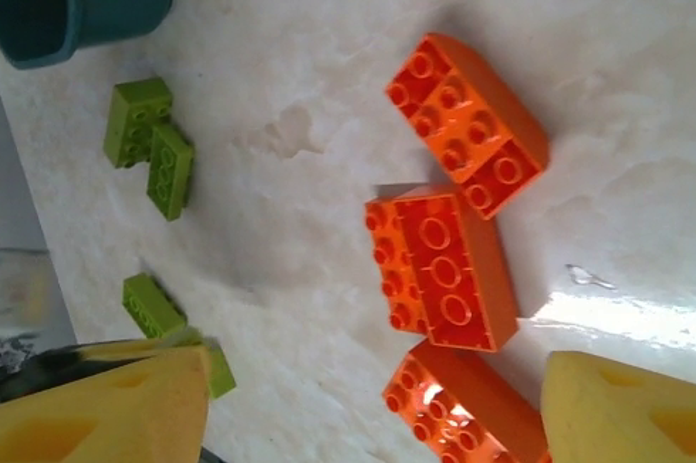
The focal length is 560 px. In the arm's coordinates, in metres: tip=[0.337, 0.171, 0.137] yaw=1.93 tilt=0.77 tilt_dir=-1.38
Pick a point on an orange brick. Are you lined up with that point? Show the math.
Orange brick: at (458, 260)
Going straight down, the gripper lands at: (640, 183)
Gap right in the picture ≈ -0.054 m
Gap up in the picture ≈ -0.038 m
Picture right, in the arm's axes = (cos(yaw), sin(yaw)) = (cos(1.93), sin(1.93)) = (-0.352, 0.936)
Picture up, in the arm's axes = (-sin(yaw), cos(yaw)) = (-0.936, -0.352)
Move = gap right × picture right + gap up × picture up = -0.054 × (-0.352, 0.936) + (-0.038) × (-0.936, -0.352) = (0.055, -0.037) m
New position = tip + move = (0.337, 0.171) + (0.055, -0.037) = (0.392, 0.134) m
Distance to move = √(0.055² + (-0.037)²) = 0.066 m
Lined up (within 0.02 m)? 0.066 ≥ 0.02, so no
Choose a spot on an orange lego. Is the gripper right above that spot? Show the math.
Orange lego: at (476, 127)
Going straight down, the gripper lands at: (640, 183)
Gap right in the picture ≈ -0.049 m
Gap up in the picture ≈ 0.014 m
Picture right, in the arm's axes = (cos(yaw), sin(yaw)) = (cos(1.93), sin(1.93)) = (-0.352, 0.936)
Picture up, in the arm's axes = (-sin(yaw), cos(yaw)) = (-0.936, -0.352)
Move = gap right × picture right + gap up × picture up = -0.049 × (-0.352, 0.936) + 0.014 × (-0.936, -0.352) = (0.004, -0.051) m
New position = tip + move = (0.337, 0.171) + (0.004, -0.051) = (0.341, 0.120) m
Distance to move = √(0.004² + (-0.051)²) = 0.051 m
Lined up (within 0.02 m)? 0.051 ≥ 0.02, so no
